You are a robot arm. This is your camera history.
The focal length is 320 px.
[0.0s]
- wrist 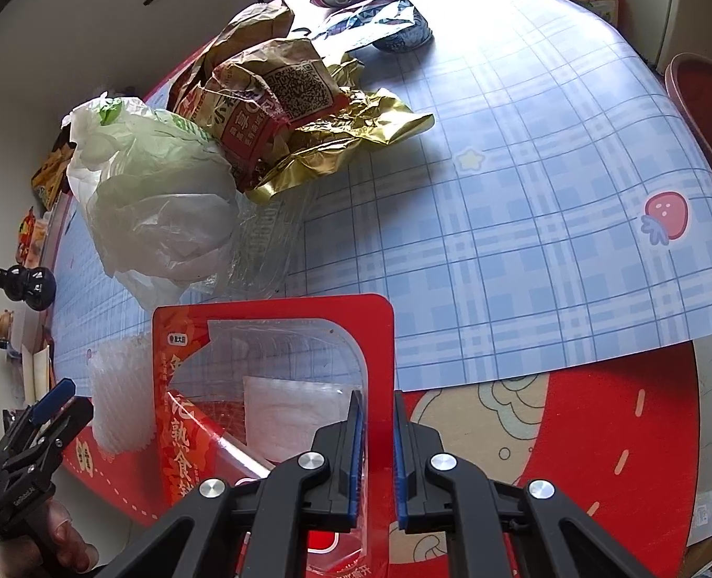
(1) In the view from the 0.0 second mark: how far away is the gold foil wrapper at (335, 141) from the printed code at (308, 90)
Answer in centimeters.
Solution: The distance is about 4.2 cm.
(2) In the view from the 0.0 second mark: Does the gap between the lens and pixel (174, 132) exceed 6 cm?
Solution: Yes
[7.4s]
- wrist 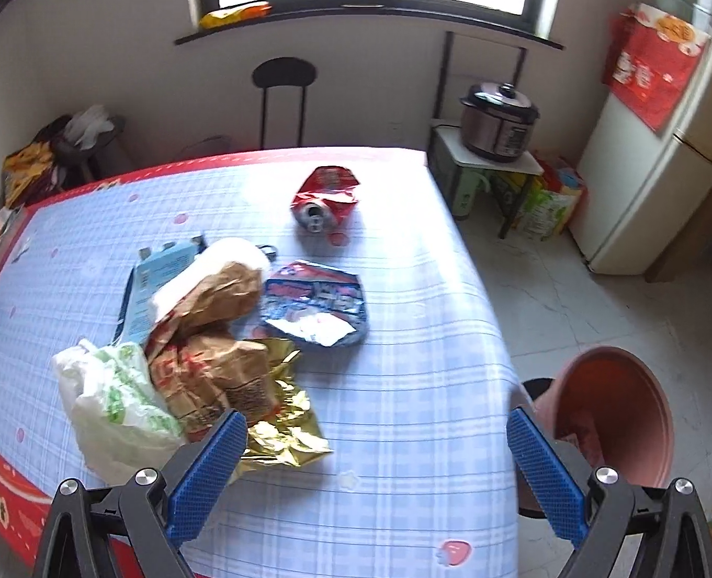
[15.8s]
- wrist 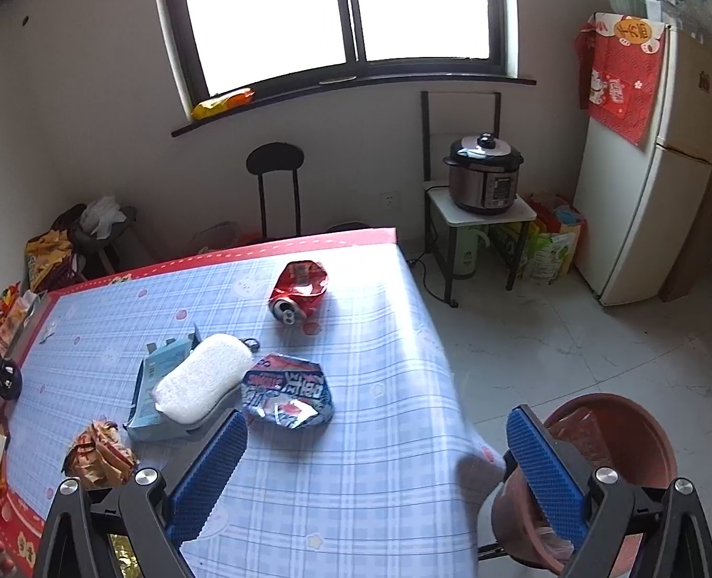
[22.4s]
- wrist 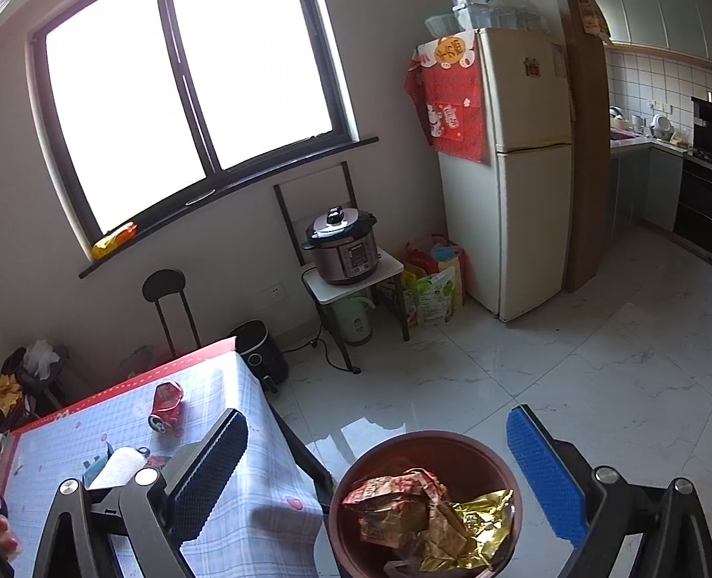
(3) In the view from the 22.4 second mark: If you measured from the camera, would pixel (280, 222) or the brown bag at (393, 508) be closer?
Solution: The brown bag at (393, 508) is closer.
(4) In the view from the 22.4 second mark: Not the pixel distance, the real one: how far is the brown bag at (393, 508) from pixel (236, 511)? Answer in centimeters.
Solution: Roughly 20.3 cm.
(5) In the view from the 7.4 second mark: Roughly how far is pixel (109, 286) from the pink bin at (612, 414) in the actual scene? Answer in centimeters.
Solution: It's about 83.8 cm.
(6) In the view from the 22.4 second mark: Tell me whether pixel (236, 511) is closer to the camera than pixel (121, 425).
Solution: Yes
